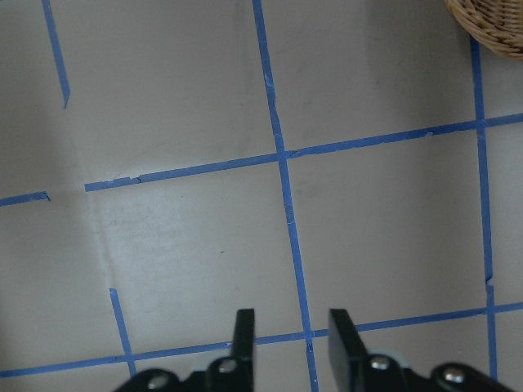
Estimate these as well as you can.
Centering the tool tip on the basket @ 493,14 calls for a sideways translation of 24.2 cm right.
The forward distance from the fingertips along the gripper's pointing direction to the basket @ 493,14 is 27.7 cm.
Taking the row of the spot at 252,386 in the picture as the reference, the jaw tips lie above it.
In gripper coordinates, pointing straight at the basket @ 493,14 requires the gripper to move up.
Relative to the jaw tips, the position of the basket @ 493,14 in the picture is higher.
